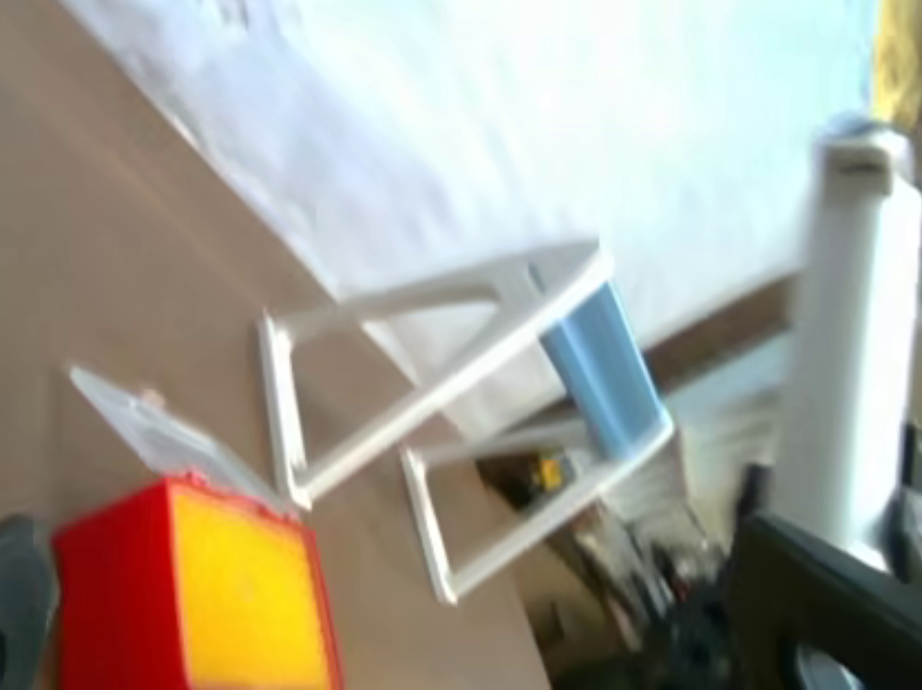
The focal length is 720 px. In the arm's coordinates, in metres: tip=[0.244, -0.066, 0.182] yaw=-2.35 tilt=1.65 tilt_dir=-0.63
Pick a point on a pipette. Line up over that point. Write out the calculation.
Pipette: pixel (850, 337)
Spot straight below the gripper: left of the picture
Error right in the picture ≈ 0.102 m
Error up in the picture ≈ 0.173 m
Picture right, in the arm's axes = (cos(yaw), sin(yaw)) = (cos(-2.35), sin(-2.35)) = (-0.703, -0.711)
Picture up, in the arm's axes = (-sin(yaw), cos(yaw)) = (0.711, -0.703)
Move = error right × picture right + error up × picture up = 0.102 × (-0.703, -0.711) + 0.173 × (0.711, -0.703) = (0.051, -0.194) m
New position = tip + move = (0.244, -0.066) + (0.051, -0.194) = (0.295, -0.260) m
Distance to move = √(0.051² + (-0.194)²) = 0.201 m
Already lined up (within 0.02 m)? 0.201 ≥ 0.02, so no
